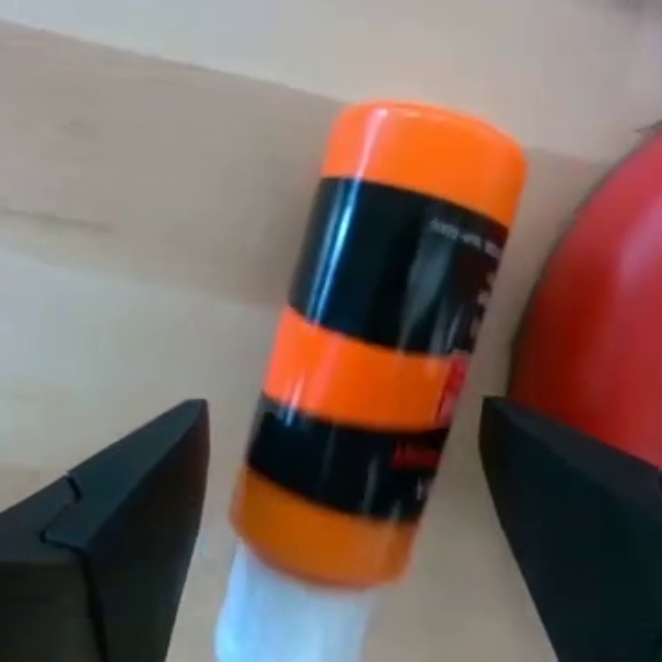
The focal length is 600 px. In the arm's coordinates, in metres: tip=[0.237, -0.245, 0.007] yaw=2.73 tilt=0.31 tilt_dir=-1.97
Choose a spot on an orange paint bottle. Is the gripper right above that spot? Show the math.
Orange paint bottle: pixel (383, 331)
Going straight down, the gripper lands at: (360, 427)
Gap right in the image ≈ 0.002 m
Gap up in the image ≈ 0.018 m
Image right, in the arm's axes = (cos(yaw), sin(yaw)) = (cos(2.73), sin(2.73)) = (-0.916, 0.400)
Image up, in the arm's axes = (-sin(yaw), cos(yaw)) = (-0.400, -0.916)
Move = gap right * image right + gap up * image up = 0.002 * (-0.916, 0.400) + 0.018 * (-0.400, -0.916) = (-0.009, -0.016) m
New position = tip + move = (0.237, -0.245) + (-0.009, -0.016) = (0.228, -0.261) m
Distance to move = sqrt((-0.009)^2 + (-0.016)^2) = 0.018 m
Lined up (within 0.02 m)? 0.018 < 0.02, so yes
